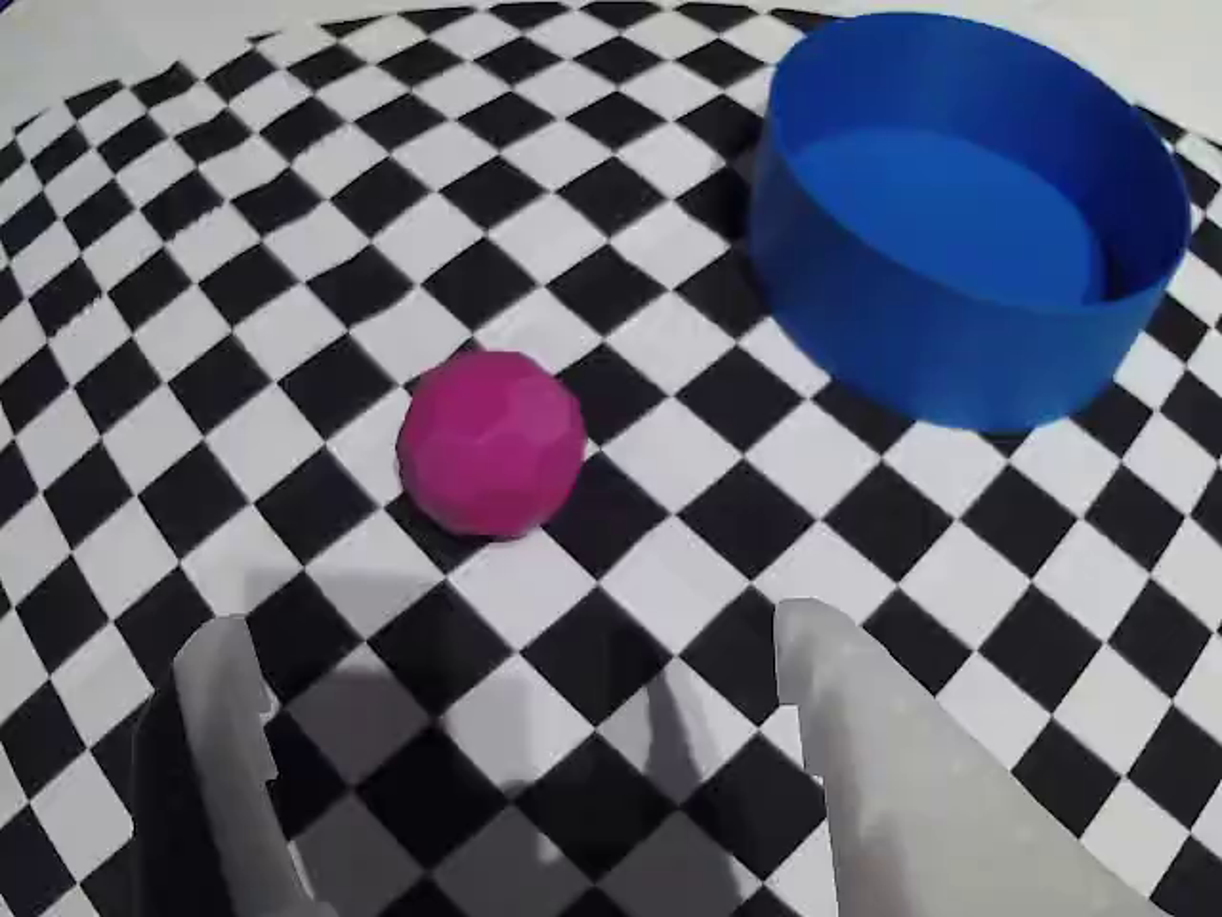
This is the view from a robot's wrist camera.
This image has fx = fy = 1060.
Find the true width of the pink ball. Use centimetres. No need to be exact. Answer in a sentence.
The real width of the pink ball is roughly 3 cm.

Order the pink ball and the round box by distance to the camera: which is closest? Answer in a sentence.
The nearer to the camera, of the pink ball and the round box, is the pink ball.

